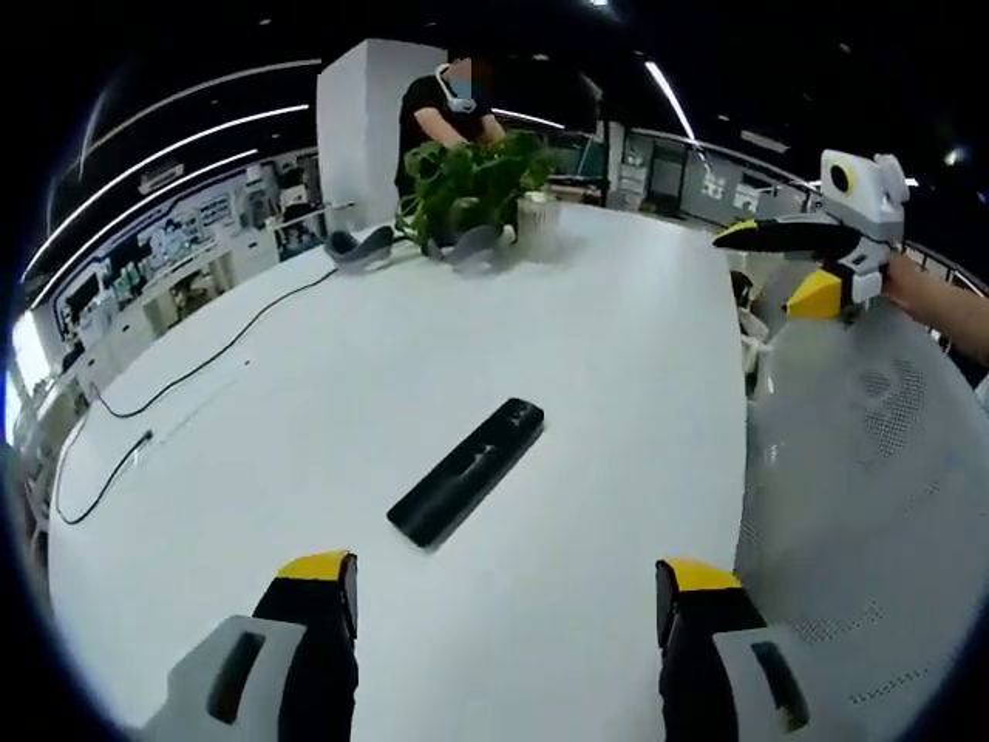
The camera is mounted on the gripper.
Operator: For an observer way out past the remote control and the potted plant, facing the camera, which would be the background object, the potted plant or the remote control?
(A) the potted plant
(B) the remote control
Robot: (B)
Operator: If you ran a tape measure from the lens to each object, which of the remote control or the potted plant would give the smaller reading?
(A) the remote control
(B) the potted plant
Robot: (A)
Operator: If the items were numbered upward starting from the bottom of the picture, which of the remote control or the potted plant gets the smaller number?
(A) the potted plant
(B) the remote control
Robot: (B)
